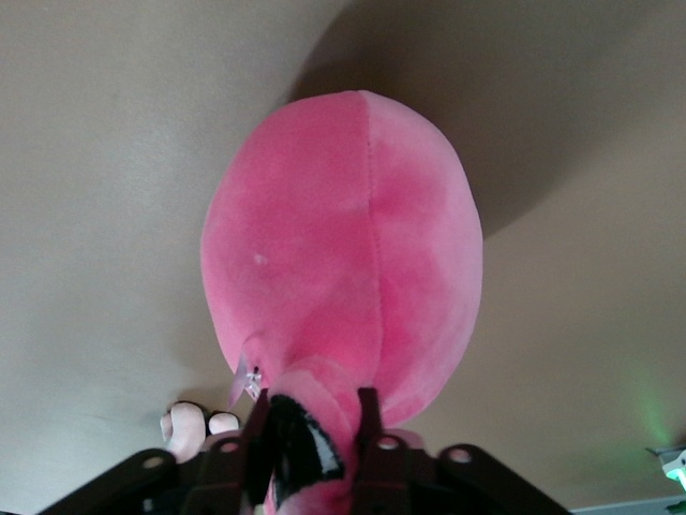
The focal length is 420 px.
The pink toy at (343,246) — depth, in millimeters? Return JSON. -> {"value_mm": 145}
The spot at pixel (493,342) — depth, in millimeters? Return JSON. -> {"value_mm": 376}
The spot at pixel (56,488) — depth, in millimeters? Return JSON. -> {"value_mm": 1005}
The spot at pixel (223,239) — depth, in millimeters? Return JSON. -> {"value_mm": 159}
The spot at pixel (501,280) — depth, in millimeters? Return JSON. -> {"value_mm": 316}
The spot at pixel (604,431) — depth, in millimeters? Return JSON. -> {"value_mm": 487}
